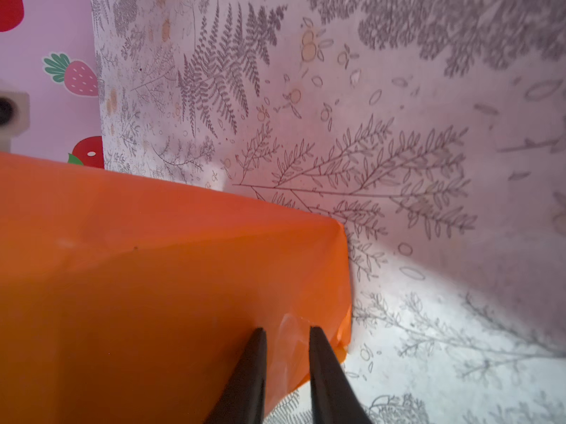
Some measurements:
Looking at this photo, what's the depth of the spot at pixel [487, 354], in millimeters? ~102 mm.
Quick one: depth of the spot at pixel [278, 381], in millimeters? ~104 mm.
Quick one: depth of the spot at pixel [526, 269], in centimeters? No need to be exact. ~9 cm.
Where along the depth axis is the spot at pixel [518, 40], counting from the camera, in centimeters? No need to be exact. ~8 cm.
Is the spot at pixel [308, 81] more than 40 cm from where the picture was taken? No.
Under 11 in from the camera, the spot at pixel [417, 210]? Yes.
